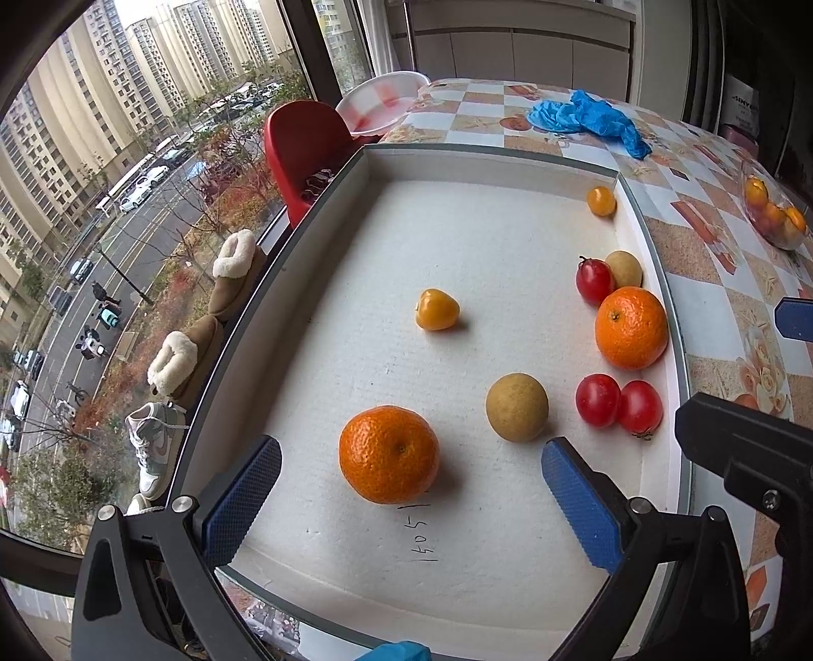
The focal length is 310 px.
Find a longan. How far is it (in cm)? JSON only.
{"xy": [516, 407], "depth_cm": 11.0}
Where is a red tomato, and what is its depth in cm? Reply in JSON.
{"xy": [594, 279], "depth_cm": 14.0}
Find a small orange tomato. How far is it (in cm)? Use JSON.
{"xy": [600, 201], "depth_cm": 18.0}
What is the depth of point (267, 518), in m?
0.121
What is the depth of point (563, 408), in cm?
12.9
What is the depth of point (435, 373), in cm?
14.6
